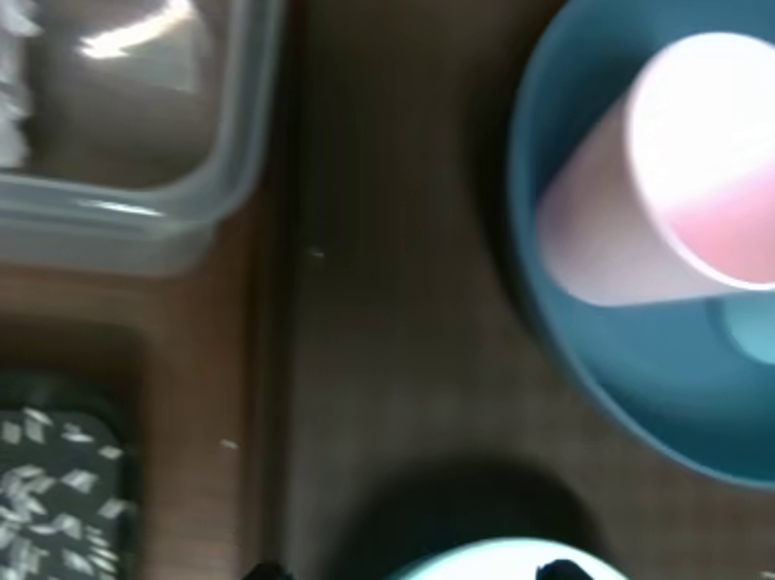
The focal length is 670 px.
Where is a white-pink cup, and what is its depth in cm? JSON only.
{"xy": [698, 205], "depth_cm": 24.4}
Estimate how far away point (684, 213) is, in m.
0.25
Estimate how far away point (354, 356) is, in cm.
23.9
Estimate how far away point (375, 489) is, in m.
0.24
